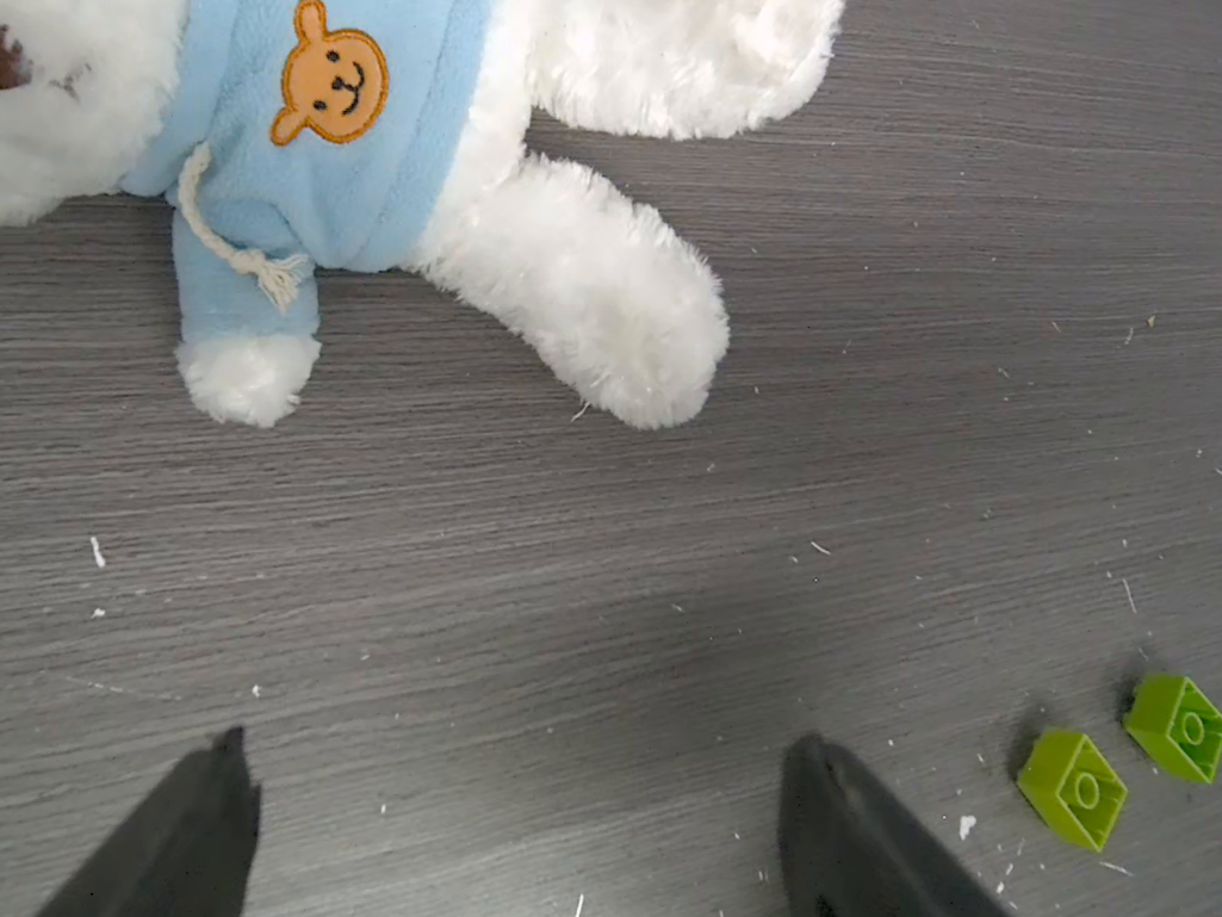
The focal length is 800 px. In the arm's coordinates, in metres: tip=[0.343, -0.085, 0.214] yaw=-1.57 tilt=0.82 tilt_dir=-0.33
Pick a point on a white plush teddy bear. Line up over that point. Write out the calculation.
White plush teddy bear: pixel (118, 5)
Going straight down, the gripper lands at: (312, 671)
Gap right in the picture ≈ -0.070 m
Gap up in the picture ≈ 0.154 m
Picture right, in the arm's axes = (cos(yaw), sin(yaw)) = (cos(-1.57), sin(-1.57)) = (0.001, -1.000)
Picture up, in the arm's axes = (-sin(yaw), cos(yaw)) = (1.000, 0.001)
Move = gap right × picture right + gap up × picture up = -0.070 × (0.001, -1.000) + 0.154 × (1.000, 0.001) = (0.154, 0.070) m
Goal = tip + move = (0.343, -0.085) + (0.154, 0.070) = (0.497, -0.015) m
Length of the move = √(0.154² + 0.070²) = 0.169 m
Lined up before the move (within 0.02 m)? 0.169 ≥ 0.02, so no
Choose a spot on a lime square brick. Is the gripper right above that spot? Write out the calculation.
Lime square brick: pixel (1072, 785)
Going straight down, the gripper lands at: (312, 671)
Gap right in the picture ≈ 0.325 m
Gap up in the picture ≈ -0.050 m
Picture right, in the arm's axes = (cos(yaw), sin(yaw)) = (cos(-1.57), sin(-1.57)) = (0.001, -1.000)
Picture up, in the arm's axes = (-sin(yaw), cos(yaw)) = (1.000, 0.001)
Move = gap right × picture right + gap up × picture up = 0.325 × (0.001, -1.000) + (-0.050) × (1.000, 0.001) = (-0.050, -0.325) m
Goal = tip + move = (0.343, -0.085) + (-0.050, -0.325) = (0.293, -0.410) m
Length of the move = √((-0.050)² + (-0.325)²) = 0.329 m
Lined up (within 0.02 m)? 0.329 ≥ 0.02, so no
